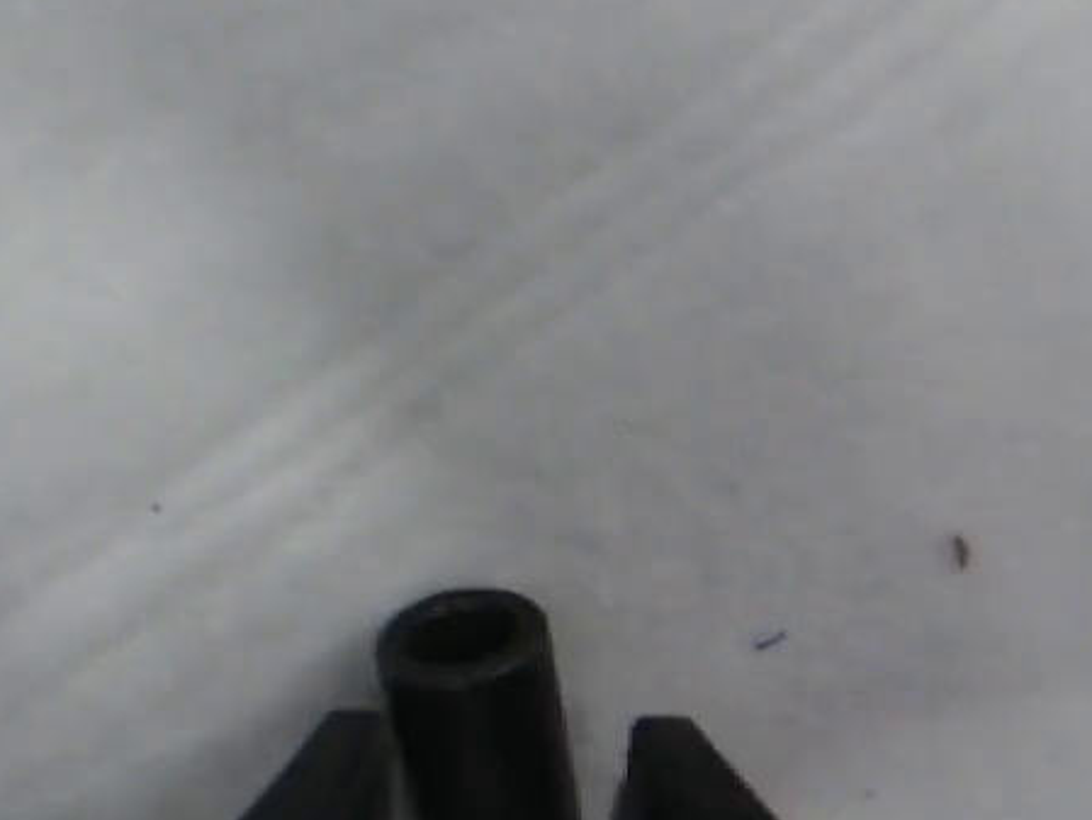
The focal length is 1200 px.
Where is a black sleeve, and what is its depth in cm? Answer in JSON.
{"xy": [487, 762], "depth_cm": 11.9}
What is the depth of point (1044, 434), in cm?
13.8
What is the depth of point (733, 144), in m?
0.120
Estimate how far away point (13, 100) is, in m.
0.106
